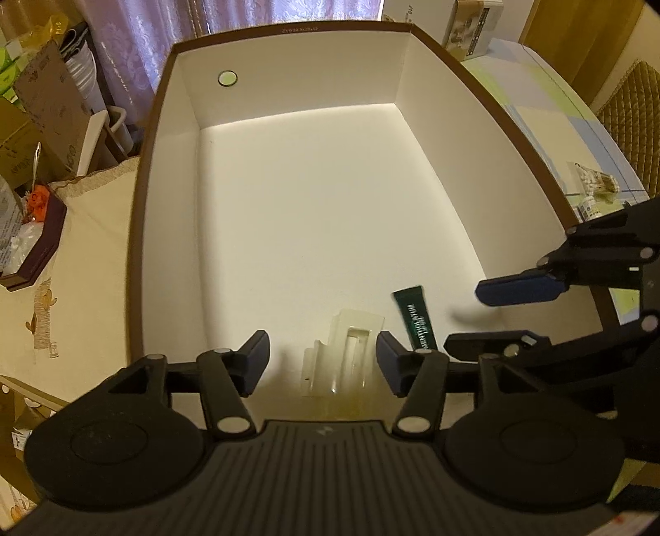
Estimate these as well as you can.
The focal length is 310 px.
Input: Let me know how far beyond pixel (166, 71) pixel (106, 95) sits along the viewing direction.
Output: ~78.3 cm
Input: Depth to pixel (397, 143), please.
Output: ~31.2 cm
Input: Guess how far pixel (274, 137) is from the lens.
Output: ~30.7 cm
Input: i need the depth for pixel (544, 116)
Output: ~37.6 cm
